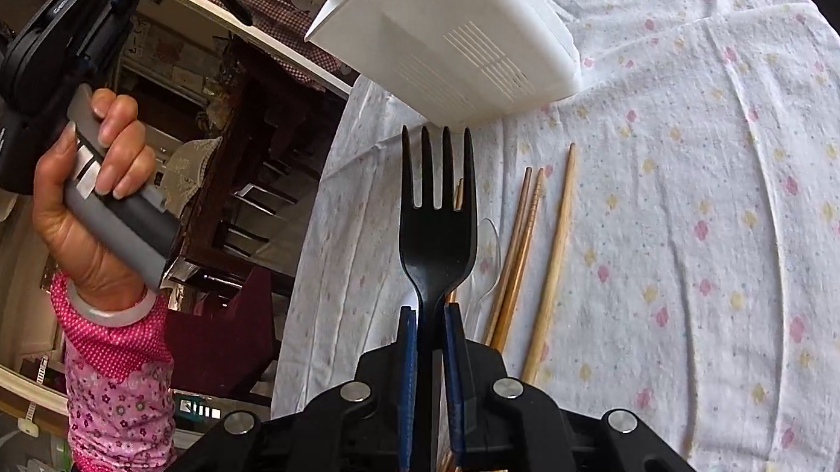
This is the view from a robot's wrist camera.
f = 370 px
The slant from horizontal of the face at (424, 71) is 88 degrees.
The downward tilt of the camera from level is 38 degrees.
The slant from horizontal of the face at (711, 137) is 0 degrees.
